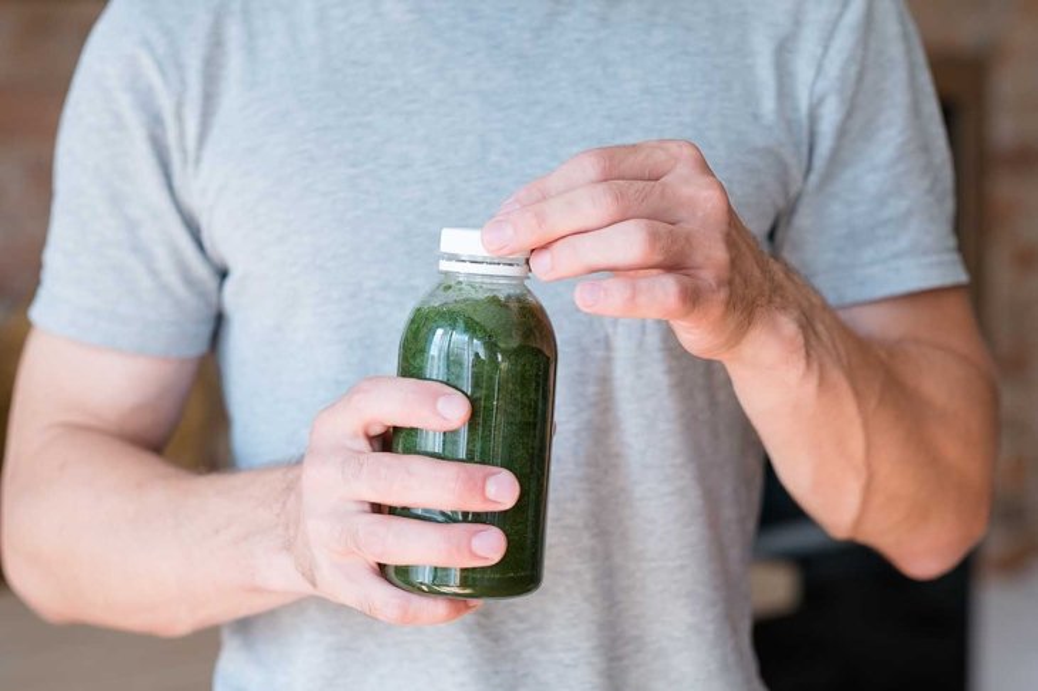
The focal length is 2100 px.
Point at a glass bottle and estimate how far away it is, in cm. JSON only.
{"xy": [502, 398], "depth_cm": 87.5}
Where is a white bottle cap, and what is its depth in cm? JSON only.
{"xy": [477, 255], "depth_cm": 85.5}
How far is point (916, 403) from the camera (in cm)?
104.8
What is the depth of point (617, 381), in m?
1.016
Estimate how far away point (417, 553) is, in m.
0.848
